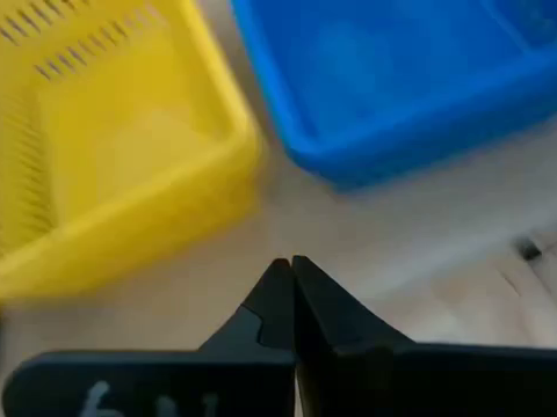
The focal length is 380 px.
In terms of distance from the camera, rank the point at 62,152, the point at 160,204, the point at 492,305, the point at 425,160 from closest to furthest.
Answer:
the point at 160,204 < the point at 425,160 < the point at 62,152 < the point at 492,305

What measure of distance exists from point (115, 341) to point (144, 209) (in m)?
0.076

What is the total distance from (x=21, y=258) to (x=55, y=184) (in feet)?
0.289

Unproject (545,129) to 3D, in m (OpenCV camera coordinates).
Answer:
(0.102, -0.031, 0.153)

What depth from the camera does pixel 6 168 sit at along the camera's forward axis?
15.6 cm

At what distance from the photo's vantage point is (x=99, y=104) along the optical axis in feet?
0.640

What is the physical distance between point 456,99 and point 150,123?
0.142 meters

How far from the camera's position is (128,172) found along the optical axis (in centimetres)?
17.7

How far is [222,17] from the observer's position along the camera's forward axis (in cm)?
19.9

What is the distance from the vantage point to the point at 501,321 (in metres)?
0.264

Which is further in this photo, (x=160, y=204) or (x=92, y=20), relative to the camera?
(x=92, y=20)

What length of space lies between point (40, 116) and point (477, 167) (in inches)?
8.54

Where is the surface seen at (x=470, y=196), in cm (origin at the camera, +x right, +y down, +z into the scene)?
(7.2, -0.5, 14.8)

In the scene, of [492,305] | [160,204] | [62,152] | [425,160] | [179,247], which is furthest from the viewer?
[492,305]

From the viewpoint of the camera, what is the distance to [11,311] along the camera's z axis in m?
0.170

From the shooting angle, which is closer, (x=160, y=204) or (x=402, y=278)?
(x=160, y=204)

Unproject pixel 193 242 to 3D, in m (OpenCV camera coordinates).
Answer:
(-0.038, 0.015, 0.164)

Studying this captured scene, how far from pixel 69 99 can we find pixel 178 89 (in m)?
0.066

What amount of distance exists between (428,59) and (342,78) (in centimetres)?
3.7

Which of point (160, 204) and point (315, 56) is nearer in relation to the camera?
point (160, 204)

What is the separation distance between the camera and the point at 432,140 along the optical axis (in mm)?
113

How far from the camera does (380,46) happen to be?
0.578 feet

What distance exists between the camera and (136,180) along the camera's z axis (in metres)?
0.175
